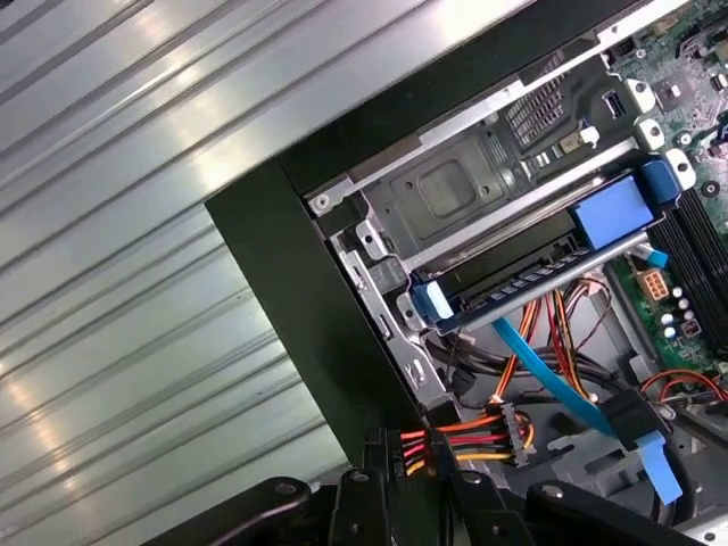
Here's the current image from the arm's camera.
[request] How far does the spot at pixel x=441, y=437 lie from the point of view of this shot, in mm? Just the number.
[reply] 142
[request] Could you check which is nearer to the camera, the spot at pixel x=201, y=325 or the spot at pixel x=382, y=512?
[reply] spot at pixel x=382, y=512
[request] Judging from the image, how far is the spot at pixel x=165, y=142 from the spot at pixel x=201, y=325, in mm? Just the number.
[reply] 150
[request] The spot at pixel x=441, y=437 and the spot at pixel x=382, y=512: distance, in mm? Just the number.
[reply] 55
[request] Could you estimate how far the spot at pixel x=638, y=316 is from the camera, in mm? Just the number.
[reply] 327
